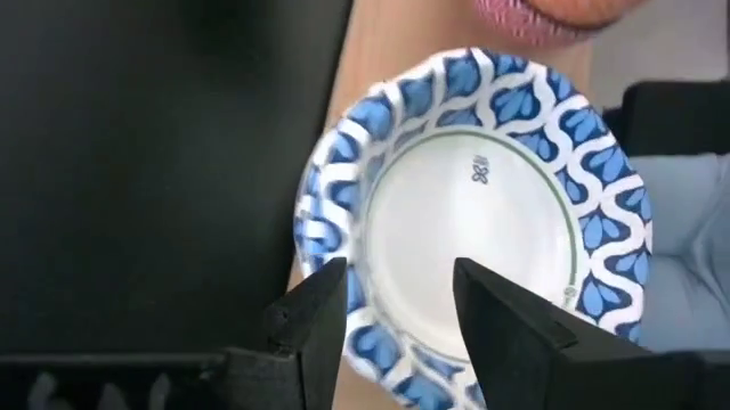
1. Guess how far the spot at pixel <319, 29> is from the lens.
11.3 inches.
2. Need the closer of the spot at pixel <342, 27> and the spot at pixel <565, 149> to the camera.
The spot at pixel <565, 149>.
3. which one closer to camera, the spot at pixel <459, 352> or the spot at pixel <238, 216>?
The spot at pixel <459, 352>.
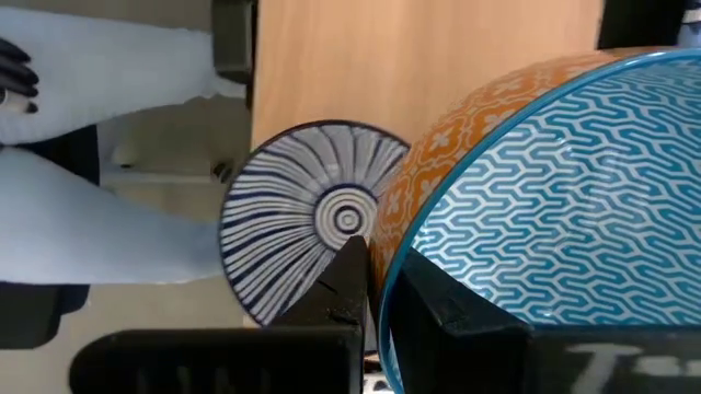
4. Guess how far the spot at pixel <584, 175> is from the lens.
4.7 inches.
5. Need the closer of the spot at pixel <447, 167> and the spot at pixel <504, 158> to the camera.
The spot at pixel <447, 167>.
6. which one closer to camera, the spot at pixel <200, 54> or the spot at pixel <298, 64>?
The spot at pixel <298, 64>.
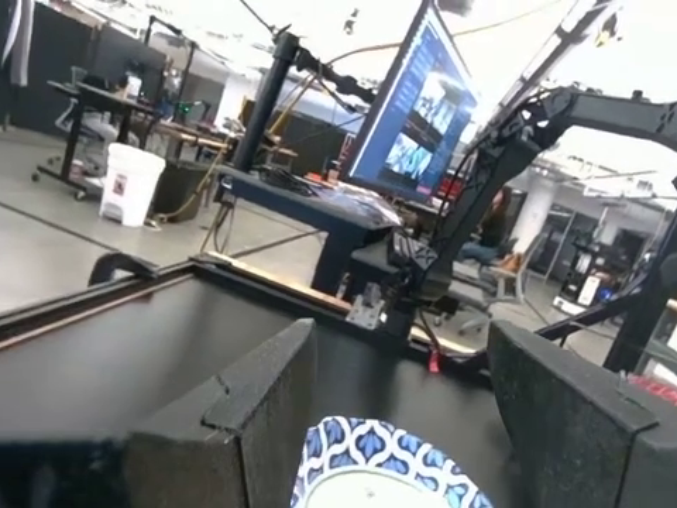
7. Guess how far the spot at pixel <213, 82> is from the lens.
185.1 inches.
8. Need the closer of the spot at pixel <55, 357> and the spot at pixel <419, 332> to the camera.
The spot at pixel <55, 357>.
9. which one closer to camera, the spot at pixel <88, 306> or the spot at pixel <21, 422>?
The spot at pixel <21, 422>.
